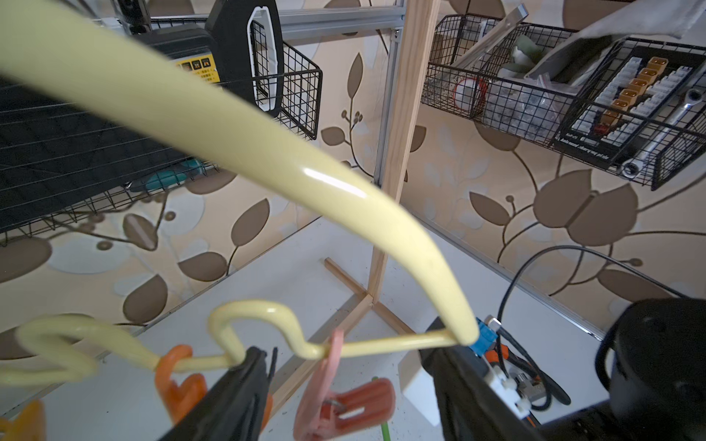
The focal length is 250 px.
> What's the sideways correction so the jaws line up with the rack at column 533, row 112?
Right by 247mm
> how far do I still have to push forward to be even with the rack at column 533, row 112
Roughly 298mm
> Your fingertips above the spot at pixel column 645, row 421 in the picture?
Yes
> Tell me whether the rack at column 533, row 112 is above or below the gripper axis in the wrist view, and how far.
Up by 59mm
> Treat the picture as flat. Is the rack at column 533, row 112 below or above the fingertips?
Above
